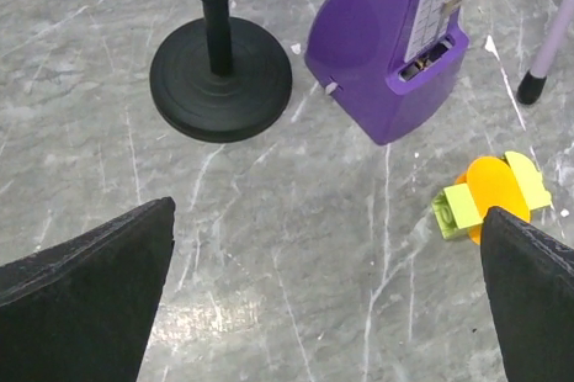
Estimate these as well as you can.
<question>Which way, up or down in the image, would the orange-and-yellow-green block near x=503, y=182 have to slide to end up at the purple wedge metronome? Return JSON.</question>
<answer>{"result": "up"}</answer>
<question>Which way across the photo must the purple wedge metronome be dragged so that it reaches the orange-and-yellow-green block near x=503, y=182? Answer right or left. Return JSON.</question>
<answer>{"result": "right"}</answer>
